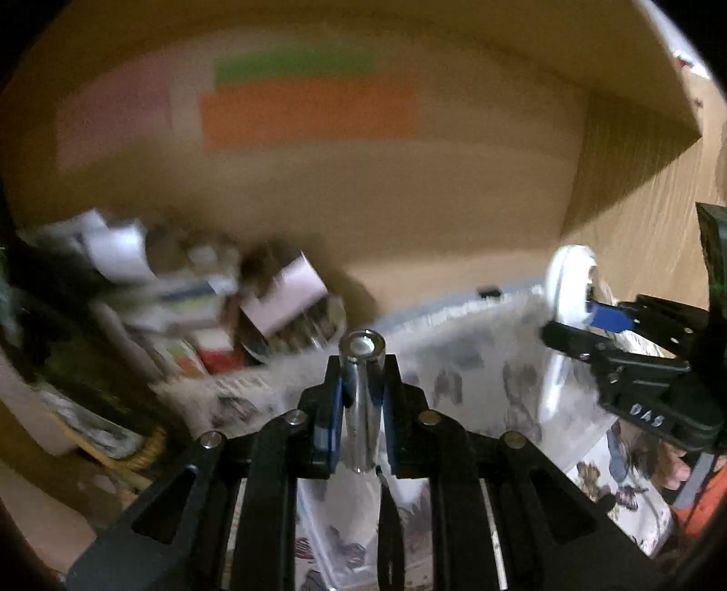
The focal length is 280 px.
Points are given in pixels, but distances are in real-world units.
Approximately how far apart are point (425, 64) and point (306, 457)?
312 millimetres

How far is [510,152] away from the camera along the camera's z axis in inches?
11.31

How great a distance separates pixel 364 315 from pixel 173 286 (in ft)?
0.810

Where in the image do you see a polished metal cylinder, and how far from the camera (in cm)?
[362,391], 9.6 cm

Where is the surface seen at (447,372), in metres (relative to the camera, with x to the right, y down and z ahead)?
(0.086, 0.080, 0.268)

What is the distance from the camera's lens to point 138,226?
0.395ft

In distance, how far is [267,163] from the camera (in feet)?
0.739

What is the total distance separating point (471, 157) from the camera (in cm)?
28.1

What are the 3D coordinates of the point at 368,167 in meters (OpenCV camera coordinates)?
(0.005, -0.126, 0.259)

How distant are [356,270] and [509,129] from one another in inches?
10.40

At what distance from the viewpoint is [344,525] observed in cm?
15.0

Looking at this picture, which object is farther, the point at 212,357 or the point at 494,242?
the point at 494,242

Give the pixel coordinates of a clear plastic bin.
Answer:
[477,364]

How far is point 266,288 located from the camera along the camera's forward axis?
0.719 ft

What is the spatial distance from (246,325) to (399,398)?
0.185m

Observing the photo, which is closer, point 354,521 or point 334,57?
point 354,521

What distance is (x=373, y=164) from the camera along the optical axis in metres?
0.258

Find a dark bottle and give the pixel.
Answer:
[68,359]

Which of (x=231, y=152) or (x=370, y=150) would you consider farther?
(x=370, y=150)

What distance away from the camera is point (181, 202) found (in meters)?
0.214

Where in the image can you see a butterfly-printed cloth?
(605, 478)
